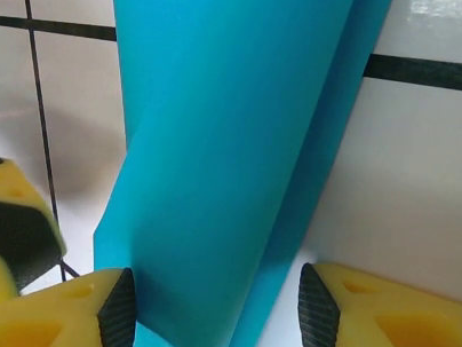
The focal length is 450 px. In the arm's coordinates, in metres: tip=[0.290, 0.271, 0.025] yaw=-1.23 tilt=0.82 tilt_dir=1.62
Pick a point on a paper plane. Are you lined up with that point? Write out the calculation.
Paper plane: at (243, 107)
Going straight down, the gripper lands at: (217, 289)
Offset right in the picture ≈ 0.012 m
Offset up in the picture ≈ 0.041 m
Picture right, in the arm's axes = (cos(yaw), sin(yaw)) = (cos(-1.23), sin(-1.23)) = (0.334, -0.942)
Picture up, in the arm's axes = (-sin(yaw), cos(yaw)) = (0.942, 0.334)
Move = offset right * picture right + offset up * picture up = 0.012 * (0.334, -0.942) + 0.041 * (0.942, 0.334) = (0.043, 0.002) m
Target = tip + move = (0.290, 0.271) + (0.043, 0.002) = (0.333, 0.273) m
Distance to move = sqrt(0.043^2 + 0.002^2) = 0.043 m
Lined up (within 0.02 m)? 0.043 >= 0.02, so no
